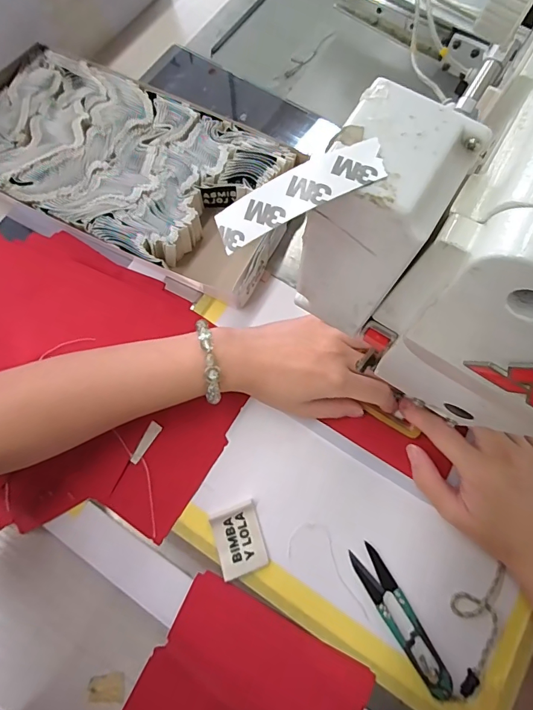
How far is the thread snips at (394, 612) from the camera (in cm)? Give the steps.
Edge pixels: (351, 550), (441, 701)
Actual span ≈ 12.9 cm
Span in pixels = √((441 − 351)² + (701 − 550)²) = 176 px
Focal length ≈ 410 px
Distance = focal length × actual span ÷ span in pixels = 410 × 12.9 ÷ 176 = 30.1 cm
